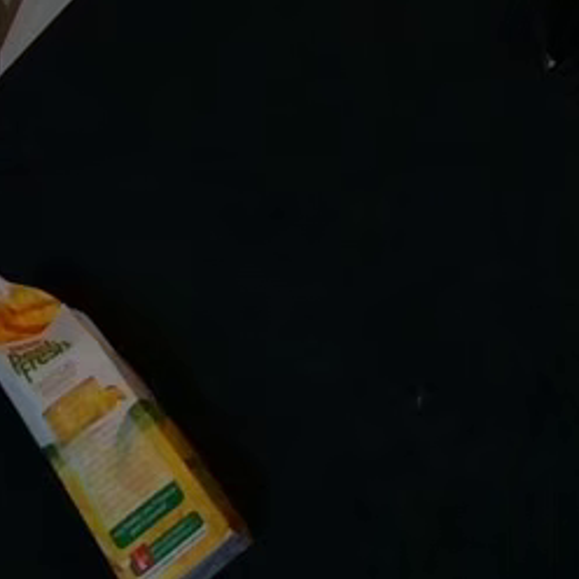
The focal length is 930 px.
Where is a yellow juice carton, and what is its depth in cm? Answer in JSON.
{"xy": [162, 521], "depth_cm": 52.3}
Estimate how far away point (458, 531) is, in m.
0.57
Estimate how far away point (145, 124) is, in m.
0.72
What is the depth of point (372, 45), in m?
0.71
